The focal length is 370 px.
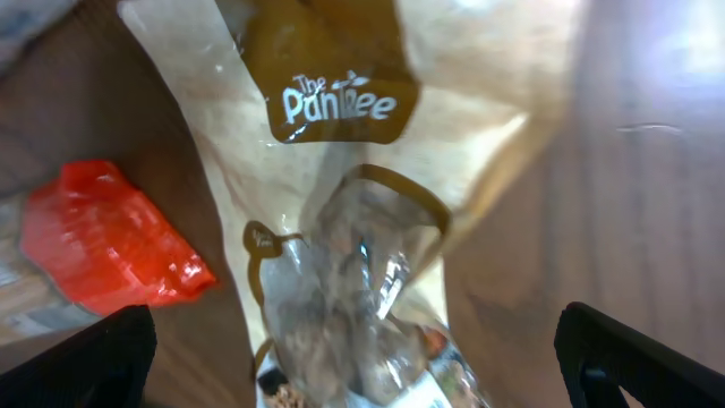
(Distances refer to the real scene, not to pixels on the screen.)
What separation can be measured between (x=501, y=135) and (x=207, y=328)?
0.21m

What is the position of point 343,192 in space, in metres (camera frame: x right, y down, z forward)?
(-0.006, -0.004, 0.142)

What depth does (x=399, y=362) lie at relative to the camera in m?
0.14

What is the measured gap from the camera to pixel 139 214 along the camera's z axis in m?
0.18

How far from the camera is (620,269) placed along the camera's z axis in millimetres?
159

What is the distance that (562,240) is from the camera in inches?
6.26

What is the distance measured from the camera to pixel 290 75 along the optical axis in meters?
0.14

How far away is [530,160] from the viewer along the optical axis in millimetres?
148

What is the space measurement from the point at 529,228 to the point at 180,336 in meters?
0.22

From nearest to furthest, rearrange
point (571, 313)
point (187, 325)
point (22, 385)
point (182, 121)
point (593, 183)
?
point (22, 385) < point (571, 313) < point (593, 183) < point (182, 121) < point (187, 325)

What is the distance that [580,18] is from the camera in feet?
0.41

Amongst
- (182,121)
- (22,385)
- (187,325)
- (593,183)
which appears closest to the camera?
(22,385)

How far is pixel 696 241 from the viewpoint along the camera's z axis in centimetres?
14.8

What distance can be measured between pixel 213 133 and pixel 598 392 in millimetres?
165

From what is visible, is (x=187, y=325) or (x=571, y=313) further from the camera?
(x=187, y=325)

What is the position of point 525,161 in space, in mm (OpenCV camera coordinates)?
(67, -17, 148)

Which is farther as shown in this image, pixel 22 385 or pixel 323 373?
pixel 323 373

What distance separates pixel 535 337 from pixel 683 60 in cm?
13.2

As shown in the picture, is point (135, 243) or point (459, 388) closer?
point (459, 388)

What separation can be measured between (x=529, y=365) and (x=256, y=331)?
0.498ft

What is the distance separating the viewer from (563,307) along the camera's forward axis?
0.566 feet

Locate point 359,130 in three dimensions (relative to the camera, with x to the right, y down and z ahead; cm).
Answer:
(0.0, -2.5, 12.9)

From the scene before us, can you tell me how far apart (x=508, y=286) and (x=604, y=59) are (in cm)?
10.2
